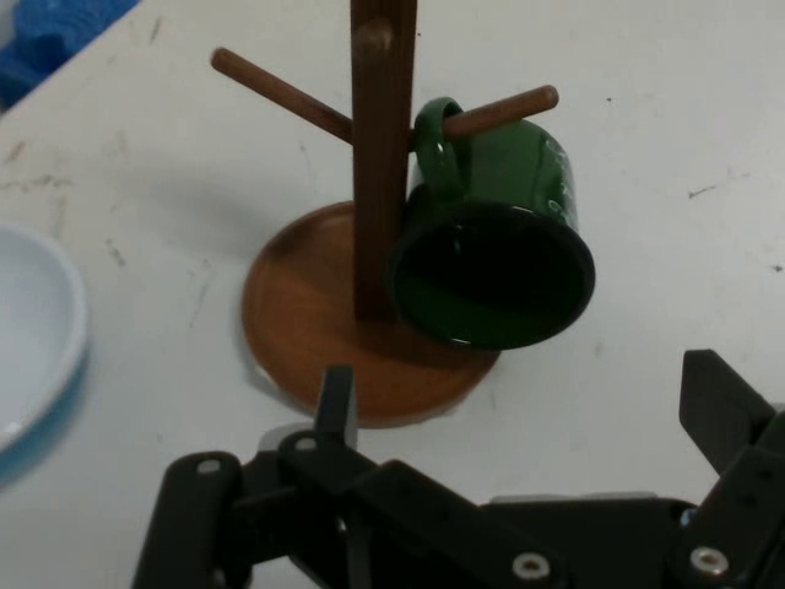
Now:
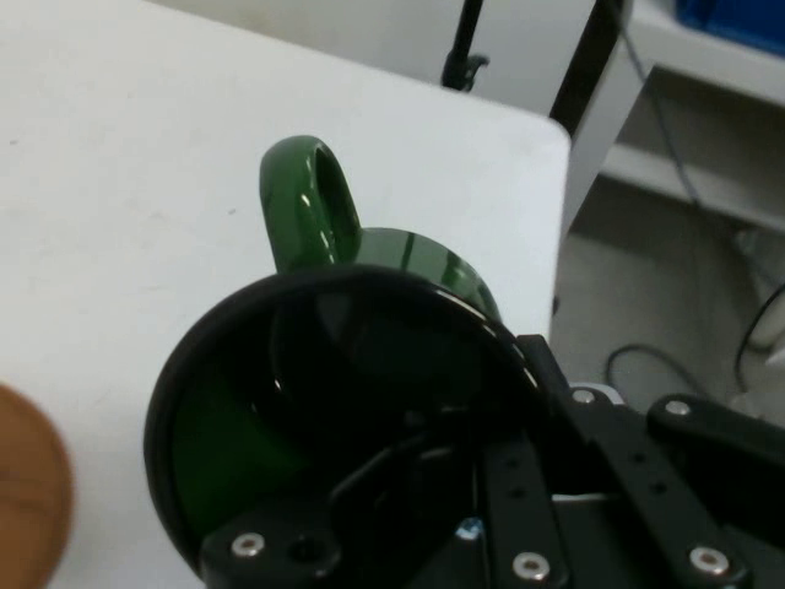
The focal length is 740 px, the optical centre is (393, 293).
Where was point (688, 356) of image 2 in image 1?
out of view
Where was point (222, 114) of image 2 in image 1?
[588, 19]
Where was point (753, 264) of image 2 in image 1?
out of view
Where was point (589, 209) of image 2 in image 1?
out of view
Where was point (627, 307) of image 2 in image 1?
out of view
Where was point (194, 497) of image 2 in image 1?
moved
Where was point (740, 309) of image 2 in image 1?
out of view
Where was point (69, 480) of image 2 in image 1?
hidden
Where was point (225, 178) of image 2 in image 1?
[595, 73]
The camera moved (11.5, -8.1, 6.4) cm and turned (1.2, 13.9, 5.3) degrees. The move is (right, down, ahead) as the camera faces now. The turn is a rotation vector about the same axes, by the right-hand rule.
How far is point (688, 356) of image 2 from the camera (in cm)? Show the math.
Same point in image 1: out of view, so can't triangulate
Depth by eye ≈ 133.7 cm
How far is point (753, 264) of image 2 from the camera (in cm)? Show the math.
Same point in image 1: out of view, so can't triangulate
Depth by eye ≈ 142.9 cm
